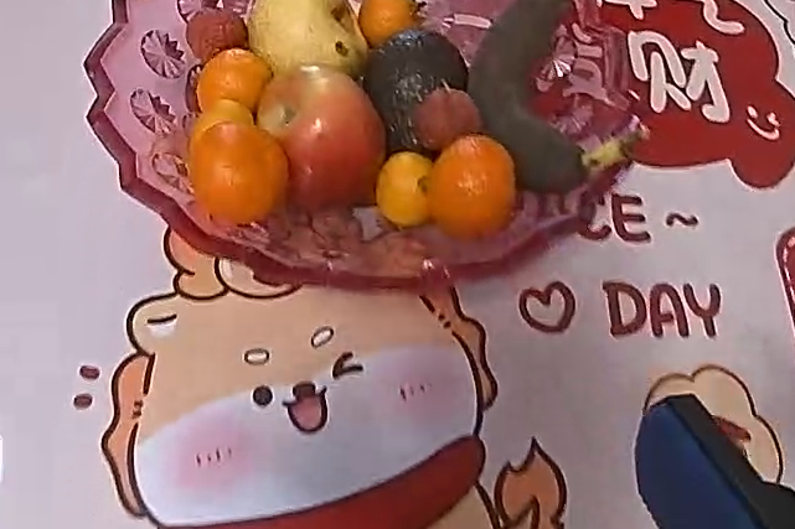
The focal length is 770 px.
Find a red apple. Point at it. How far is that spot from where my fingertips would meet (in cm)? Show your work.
Where the fingertips would meet: at (306, 384), depth ≈ 13.1 cm
Red apple: at (319, 131), depth ≈ 35.0 cm
Forward = object depth - fingertip depth = 35.0 - 13.1 = 21.9 cm
Right of the fingertips ≈ 0.6 cm
Down from the fingertips ≈ -5.9 cm
Distance = sqrt(forward^2 + right^2 + down^2) = sqrt(21.9^2 + 0.6^2 + (-5.9)^2) = 22.7 cm
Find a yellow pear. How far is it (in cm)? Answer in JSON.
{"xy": [302, 20], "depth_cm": 38.8}
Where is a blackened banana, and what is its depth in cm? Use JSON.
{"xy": [520, 87], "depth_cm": 37.3}
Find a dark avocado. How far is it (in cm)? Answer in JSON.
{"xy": [413, 77], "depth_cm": 38.4}
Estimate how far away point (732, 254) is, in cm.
38.2
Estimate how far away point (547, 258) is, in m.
0.380
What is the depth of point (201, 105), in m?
0.387
